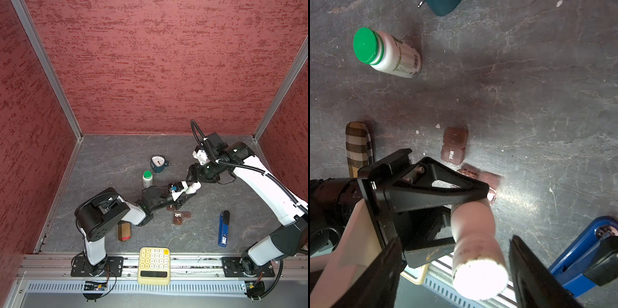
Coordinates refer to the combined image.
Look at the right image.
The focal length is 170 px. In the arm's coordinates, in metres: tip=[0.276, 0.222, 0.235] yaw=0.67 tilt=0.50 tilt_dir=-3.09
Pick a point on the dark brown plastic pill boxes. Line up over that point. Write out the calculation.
Dark brown plastic pill boxes: at (453, 145)
Where the gripper would land: (465, 224)
Gap right in the image ≈ -0.083 m
Gap up in the image ≈ 0.017 m
Image right, in the arm's axes = (cos(yaw), sin(yaw)) = (cos(0.67), sin(0.67)) = (0.784, 0.621)
Image up, in the arm's axes = (-sin(yaw), cos(yaw)) = (-0.621, 0.784)
Move = gap right × image right + gap up × image up = -0.083 × (0.784, 0.621) + 0.017 × (-0.621, 0.784) = (-0.076, -0.038) m
Goal = tip + move = (0.276, 0.222) + (-0.076, -0.038) = (0.200, 0.184) m
Length of the move = √((-0.076)² + (-0.038)²) = 0.085 m
Lined up already (within 0.02 m)? 0.085 ≥ 0.02, so no
